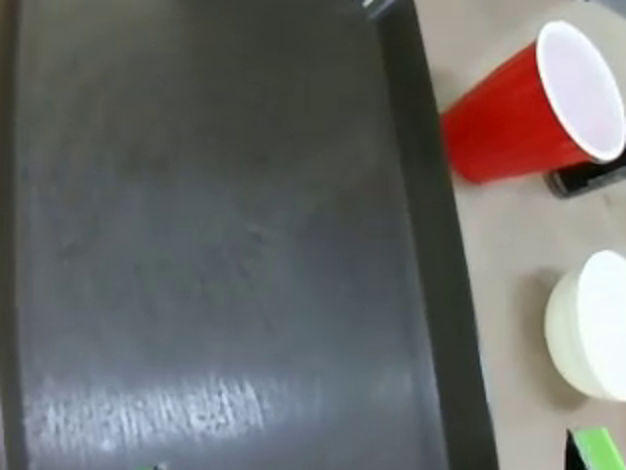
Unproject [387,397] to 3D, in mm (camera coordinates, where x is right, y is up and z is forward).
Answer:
(44, -96, 423)

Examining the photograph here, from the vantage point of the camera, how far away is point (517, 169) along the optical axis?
18.70 inches

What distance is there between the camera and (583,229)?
60.3 centimetres

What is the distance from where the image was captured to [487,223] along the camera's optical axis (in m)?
0.523

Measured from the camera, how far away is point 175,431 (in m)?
0.338

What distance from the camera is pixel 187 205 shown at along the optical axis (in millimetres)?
373

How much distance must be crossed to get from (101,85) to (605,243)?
1.512ft

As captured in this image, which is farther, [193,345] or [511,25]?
[511,25]

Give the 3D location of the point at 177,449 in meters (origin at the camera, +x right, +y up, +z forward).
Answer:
(-0.065, -0.103, 0.336)

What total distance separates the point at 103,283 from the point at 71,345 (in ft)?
0.112

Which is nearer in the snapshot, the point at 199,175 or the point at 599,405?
the point at 199,175

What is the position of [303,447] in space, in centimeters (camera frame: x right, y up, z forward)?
(-0.5, -11.4, 37.9)

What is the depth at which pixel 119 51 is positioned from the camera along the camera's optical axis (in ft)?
1.209

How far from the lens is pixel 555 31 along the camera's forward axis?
42.9 centimetres

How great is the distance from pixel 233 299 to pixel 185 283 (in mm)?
29

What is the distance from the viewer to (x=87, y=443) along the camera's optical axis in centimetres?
31.1

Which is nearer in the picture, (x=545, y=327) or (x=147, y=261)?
(x=147, y=261)

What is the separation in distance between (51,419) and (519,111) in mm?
321

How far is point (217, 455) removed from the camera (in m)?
0.348

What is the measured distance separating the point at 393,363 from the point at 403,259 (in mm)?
68

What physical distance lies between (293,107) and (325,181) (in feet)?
0.160
